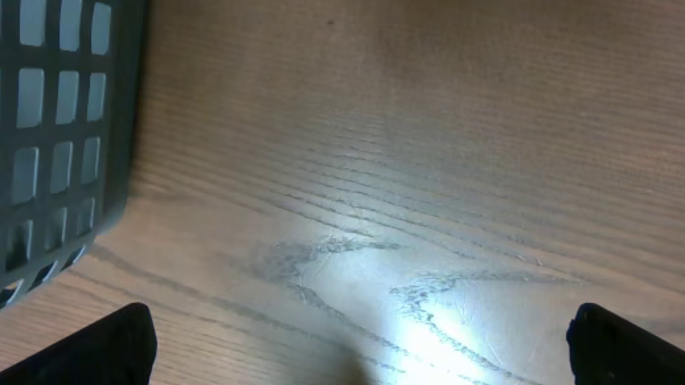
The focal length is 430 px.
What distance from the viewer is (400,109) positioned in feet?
0.85

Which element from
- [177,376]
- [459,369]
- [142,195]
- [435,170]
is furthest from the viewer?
[177,376]

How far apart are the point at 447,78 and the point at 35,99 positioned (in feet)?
0.69

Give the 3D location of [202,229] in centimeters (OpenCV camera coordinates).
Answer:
(-9.7, 2.6, 30.3)

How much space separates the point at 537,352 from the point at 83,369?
271mm

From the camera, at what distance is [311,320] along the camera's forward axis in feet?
0.99

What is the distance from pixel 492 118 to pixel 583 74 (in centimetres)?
5.5

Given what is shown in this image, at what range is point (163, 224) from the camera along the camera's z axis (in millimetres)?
308

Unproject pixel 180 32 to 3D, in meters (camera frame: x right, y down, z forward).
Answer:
(-0.105, -0.104, 0.278)

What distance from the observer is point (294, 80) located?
0.884 ft

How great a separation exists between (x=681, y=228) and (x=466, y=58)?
0.16m

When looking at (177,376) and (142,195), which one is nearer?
(142,195)

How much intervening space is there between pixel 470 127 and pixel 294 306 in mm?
167

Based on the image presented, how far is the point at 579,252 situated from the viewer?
0.840 feet

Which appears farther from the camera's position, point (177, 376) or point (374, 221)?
point (177, 376)

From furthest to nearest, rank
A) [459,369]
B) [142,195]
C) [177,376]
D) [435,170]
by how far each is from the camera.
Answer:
[177,376] > [142,195] > [459,369] > [435,170]

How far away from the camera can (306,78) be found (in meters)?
0.27

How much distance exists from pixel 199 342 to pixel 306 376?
8.3 centimetres

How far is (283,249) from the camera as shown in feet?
0.96

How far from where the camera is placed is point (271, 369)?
31.5 cm

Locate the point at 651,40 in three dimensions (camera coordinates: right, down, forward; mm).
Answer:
(170, -84, 225)

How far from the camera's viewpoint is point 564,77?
23.8 centimetres
